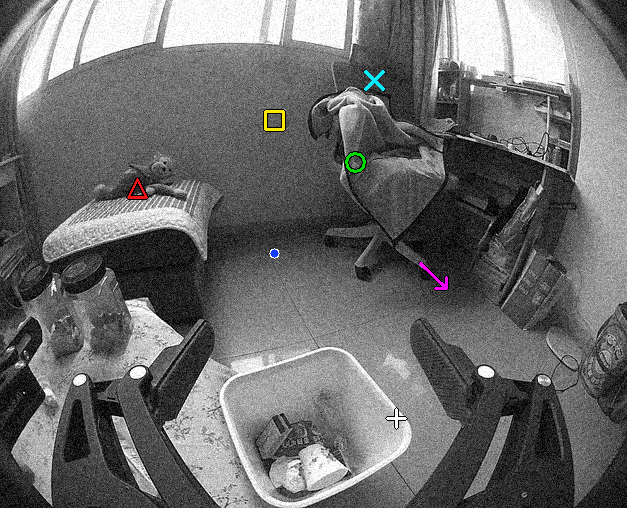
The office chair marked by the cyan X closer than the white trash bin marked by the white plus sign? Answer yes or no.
no
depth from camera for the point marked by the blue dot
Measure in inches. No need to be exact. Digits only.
46
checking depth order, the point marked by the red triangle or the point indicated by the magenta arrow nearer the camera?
point marked by the red triangle
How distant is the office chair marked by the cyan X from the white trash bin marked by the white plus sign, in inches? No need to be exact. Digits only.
54
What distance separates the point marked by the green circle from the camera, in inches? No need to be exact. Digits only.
30
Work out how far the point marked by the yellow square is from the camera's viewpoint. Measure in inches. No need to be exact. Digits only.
41
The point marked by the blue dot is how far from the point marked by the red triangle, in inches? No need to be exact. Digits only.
28
